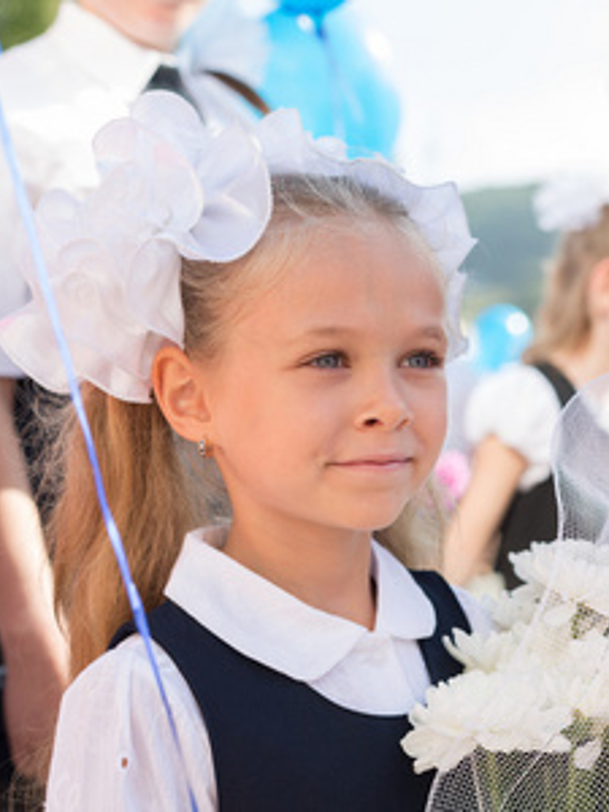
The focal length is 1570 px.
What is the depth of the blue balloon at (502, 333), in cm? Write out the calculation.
Endpoints: (497, 303), (497, 370)
Real size ≈ 24.1 cm
Size in pixels = 370 − 303 = 67 px
Distance from the camera = focal length × real size / size in pixels = 1570 × 24.1 / 67 = 564.7 cm
